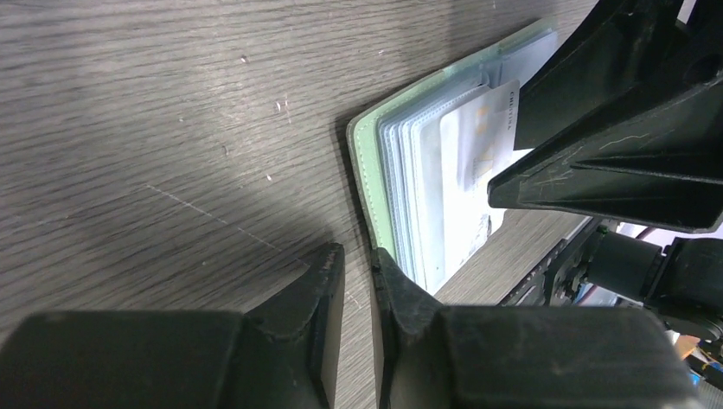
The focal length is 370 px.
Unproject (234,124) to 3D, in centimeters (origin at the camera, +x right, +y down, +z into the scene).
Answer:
(-3.6, -2.3, 10.7)

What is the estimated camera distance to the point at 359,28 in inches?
4.96

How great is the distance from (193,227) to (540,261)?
325 millimetres

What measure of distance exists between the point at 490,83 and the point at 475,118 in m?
0.031

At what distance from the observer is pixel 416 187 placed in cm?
14.9

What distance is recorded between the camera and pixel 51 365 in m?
0.031

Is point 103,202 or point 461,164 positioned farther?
point 461,164

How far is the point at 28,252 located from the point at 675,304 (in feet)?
1.460

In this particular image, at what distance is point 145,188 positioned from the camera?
96 mm

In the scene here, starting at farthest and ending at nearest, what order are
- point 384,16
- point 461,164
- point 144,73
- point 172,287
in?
point 461,164 > point 384,16 > point 172,287 > point 144,73

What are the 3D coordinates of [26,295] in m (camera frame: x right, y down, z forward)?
(-0.078, 0.021, 0.085)

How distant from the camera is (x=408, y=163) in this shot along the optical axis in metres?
0.141

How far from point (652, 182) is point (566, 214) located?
8.76 inches

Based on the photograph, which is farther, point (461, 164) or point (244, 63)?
point (461, 164)

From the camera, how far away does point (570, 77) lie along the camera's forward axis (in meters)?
0.164

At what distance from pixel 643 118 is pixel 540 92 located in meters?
0.056

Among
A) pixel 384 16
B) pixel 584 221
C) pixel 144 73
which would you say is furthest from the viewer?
pixel 584 221

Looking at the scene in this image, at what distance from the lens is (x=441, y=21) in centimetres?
15.2

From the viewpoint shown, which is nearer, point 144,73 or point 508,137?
point 144,73

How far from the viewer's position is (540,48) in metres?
0.197

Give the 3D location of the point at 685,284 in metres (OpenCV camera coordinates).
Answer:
(0.289, 0.072, 0.330)

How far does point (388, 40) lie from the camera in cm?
13.6

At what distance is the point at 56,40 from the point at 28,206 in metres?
0.036
